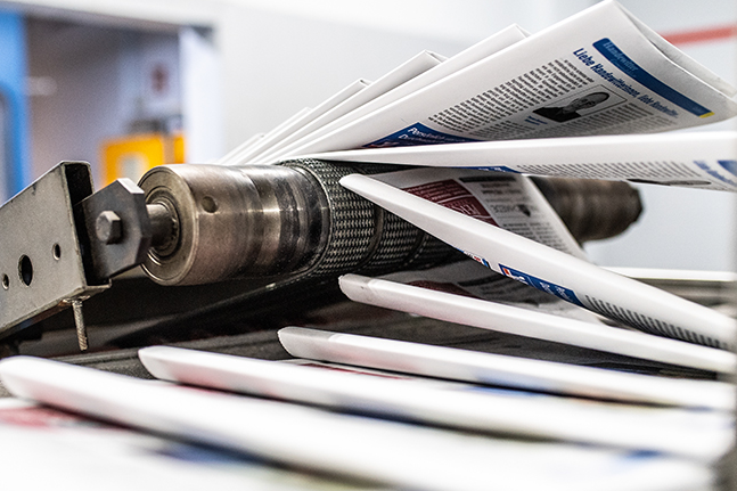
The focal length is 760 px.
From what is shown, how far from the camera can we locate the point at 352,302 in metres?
0.57

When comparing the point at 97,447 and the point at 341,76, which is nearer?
the point at 97,447

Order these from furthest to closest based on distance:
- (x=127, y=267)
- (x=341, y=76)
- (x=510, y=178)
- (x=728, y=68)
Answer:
(x=728, y=68), (x=341, y=76), (x=510, y=178), (x=127, y=267)

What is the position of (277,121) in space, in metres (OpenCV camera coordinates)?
(-0.31, -0.42, 2.58)

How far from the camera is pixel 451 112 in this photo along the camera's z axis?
45 centimetres

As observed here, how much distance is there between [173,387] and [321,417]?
0.30ft

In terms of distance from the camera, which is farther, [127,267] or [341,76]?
[341,76]

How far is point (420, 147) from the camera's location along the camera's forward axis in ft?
1.43

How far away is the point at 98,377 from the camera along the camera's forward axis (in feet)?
0.95

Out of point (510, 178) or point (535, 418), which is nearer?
point (535, 418)

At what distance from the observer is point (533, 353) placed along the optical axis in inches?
16.6

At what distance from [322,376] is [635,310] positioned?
18 centimetres

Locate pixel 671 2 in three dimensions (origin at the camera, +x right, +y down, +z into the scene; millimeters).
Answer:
(1389, -1112, 3569)

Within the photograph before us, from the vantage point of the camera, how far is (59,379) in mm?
293

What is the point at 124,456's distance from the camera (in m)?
0.23

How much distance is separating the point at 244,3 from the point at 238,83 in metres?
0.27

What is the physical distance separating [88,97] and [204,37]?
350 cm

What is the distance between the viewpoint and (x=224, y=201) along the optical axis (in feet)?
1.26

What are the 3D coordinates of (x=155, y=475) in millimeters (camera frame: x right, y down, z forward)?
(-59, 64, 208)

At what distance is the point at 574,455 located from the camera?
225mm

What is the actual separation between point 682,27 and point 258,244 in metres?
3.61

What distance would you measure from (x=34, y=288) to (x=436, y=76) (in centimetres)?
26

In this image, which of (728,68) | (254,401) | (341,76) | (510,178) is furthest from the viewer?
(728,68)
